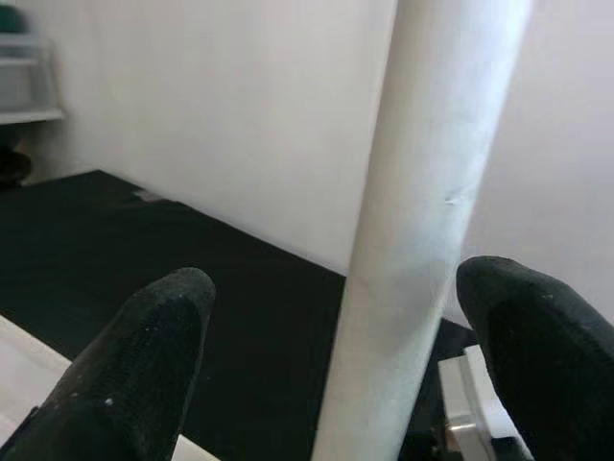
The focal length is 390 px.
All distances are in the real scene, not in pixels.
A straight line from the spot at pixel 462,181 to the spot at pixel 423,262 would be 2.1 cm long.
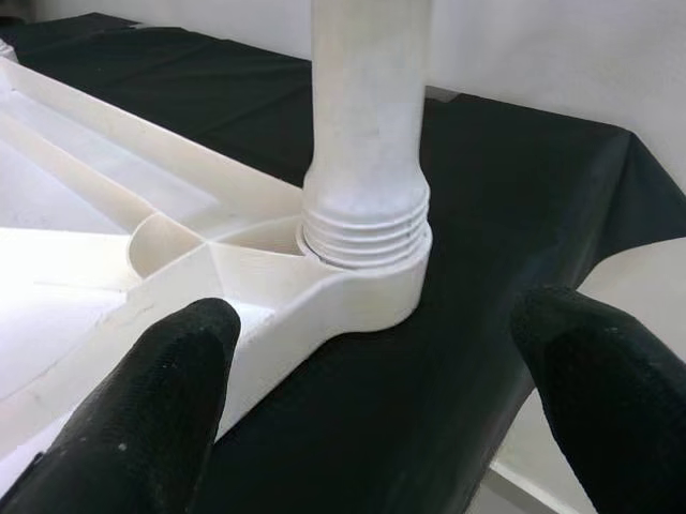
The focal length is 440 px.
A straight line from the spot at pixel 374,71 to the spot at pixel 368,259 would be 6.7 cm long.
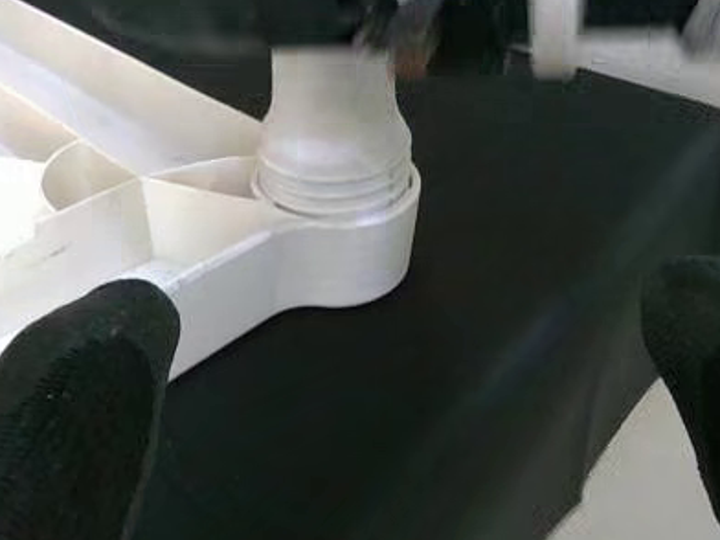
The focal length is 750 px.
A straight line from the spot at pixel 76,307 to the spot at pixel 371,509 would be 16.0 cm long.
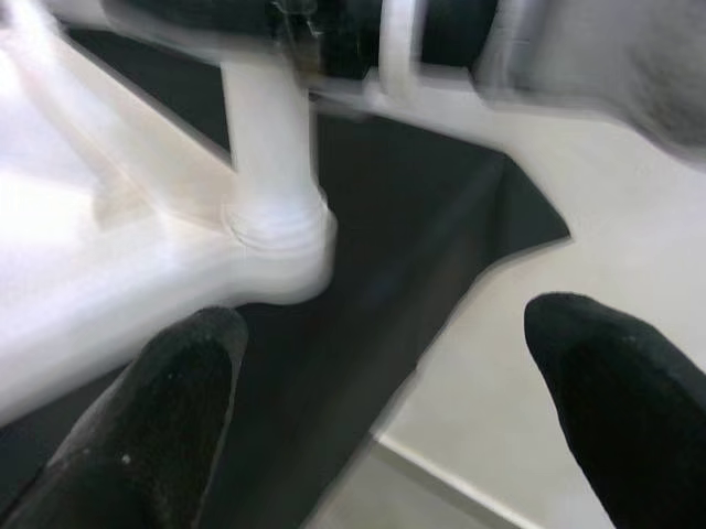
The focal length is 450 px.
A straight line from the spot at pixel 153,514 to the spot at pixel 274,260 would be 19.3 cm long.
